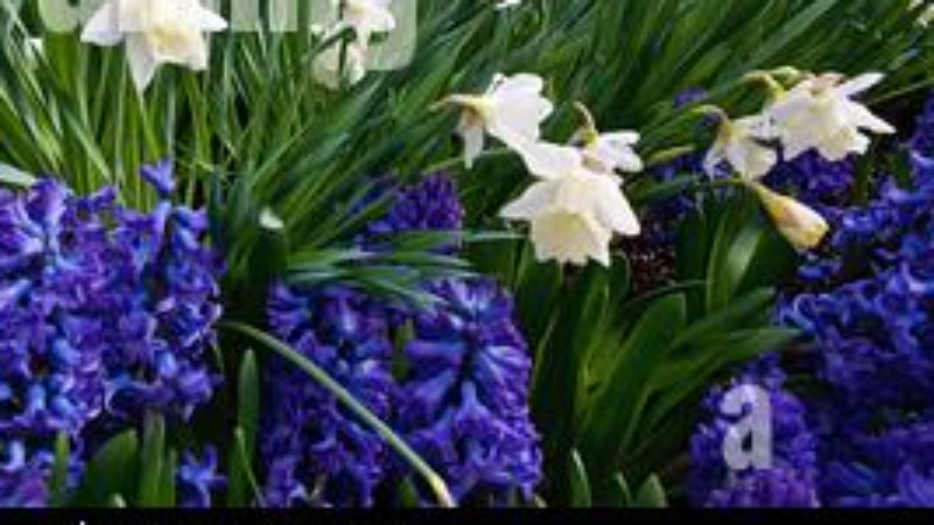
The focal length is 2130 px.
Question: What's the range from the camera to the white daffodil @ (x=155, y=22)? Tell me briefly.
Answer: The white daffodil @ (x=155, y=22) has a depth from the camera of 1.35 m.

